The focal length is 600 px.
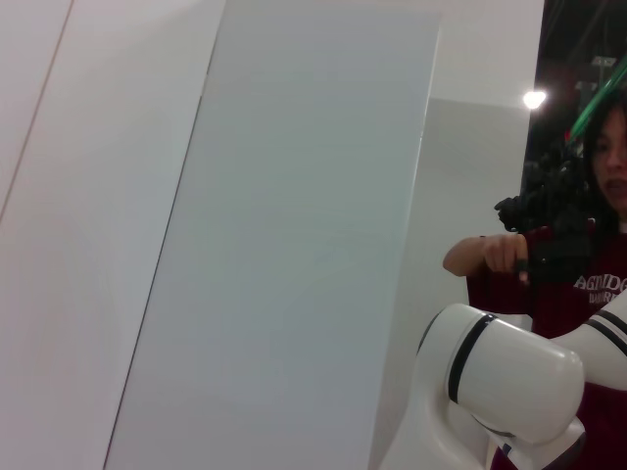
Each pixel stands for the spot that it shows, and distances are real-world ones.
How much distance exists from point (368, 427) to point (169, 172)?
19.88 inches

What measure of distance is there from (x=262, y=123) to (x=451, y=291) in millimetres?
1193

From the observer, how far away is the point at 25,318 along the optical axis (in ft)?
2.183

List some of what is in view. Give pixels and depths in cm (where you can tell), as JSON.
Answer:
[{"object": "pale wall panel", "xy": [295, 245], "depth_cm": 97.8}, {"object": "white robot arm joint", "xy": [510, 382]}, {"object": "dark red shirt", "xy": [571, 305]}]

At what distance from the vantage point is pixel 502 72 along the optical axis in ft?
7.155

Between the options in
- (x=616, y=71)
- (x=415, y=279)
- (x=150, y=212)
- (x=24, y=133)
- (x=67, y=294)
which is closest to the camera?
(x=24, y=133)

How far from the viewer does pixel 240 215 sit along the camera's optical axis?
990 millimetres

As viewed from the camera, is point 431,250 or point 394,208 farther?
point 431,250

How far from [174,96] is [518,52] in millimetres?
1655

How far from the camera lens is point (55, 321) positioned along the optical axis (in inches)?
28.36

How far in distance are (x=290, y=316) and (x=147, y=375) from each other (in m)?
0.236

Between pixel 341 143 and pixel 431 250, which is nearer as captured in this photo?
pixel 341 143

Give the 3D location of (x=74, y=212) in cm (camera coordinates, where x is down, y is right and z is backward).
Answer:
(-3.0, -28.1, -72.9)

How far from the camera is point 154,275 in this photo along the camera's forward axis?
95.8 cm

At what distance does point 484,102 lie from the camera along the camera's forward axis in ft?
7.068

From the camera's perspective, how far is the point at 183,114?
3.241 ft

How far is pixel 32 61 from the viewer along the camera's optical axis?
2.043 ft

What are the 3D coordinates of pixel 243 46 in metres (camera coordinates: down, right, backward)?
(-0.341, -0.113, -1.070)
